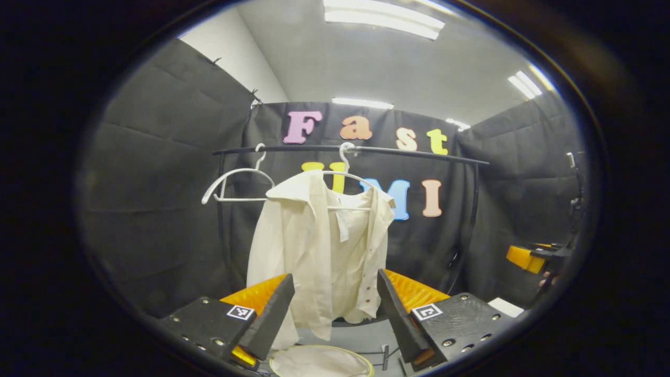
Question: Now determine: the point at (243, 243) or the point at (312, 288), which is farther from the camera?
Answer: the point at (243, 243)

Question: How much further from the camera does the point at (358, 84) appear to be than the cream shirt @ (325, 246) (millimetres)? No need to be exact.
Answer: ~2035 millimetres

Question: How far away from the viewer does the point at (348, 232) sit (millimetres)? No need to be exact.
Answer: ~495 millimetres

Question: Depth reading at the point at (254, 211) (millimetres)? No need to be exact.
Answer: ~1079 millimetres

Question: Depth of the point at (329, 108) from the viewer (millimetres)? No need to be exact.
Answer: ~1313 millimetres

Question: does the point at (321, 142) sit further than 2000 millimetres away from the lens
Write 1 for yes and 0 for no.
Answer: 0

